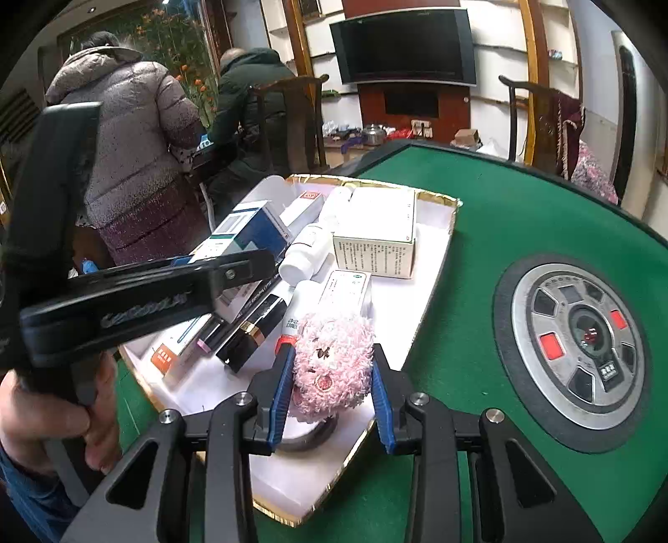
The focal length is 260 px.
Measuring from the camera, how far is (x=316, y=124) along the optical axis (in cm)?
107.4

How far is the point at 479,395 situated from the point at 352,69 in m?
2.504

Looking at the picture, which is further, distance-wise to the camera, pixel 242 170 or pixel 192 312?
pixel 242 170

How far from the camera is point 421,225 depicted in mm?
284

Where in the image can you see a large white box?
(376,238)

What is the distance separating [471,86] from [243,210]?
2.172 meters

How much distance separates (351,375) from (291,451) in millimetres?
83

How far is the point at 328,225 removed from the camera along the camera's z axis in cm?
28.1

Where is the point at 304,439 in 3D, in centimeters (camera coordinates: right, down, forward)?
(-1.6, 10.0, 14.2)

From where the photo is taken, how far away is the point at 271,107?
0.827m

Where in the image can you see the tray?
(433, 267)

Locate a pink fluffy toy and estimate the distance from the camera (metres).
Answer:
[332,367], 0.106 metres

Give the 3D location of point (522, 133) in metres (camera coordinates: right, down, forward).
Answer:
(1.446, -1.121, 1.276)

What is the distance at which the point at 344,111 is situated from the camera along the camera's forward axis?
7.170ft

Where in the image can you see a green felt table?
[522,216]

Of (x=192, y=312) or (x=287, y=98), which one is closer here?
(x=192, y=312)

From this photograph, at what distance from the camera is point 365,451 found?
0.440 feet

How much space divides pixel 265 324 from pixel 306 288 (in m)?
0.044

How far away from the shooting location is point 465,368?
0.161 metres

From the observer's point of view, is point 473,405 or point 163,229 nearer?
point 473,405

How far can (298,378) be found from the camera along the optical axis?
0.105 meters
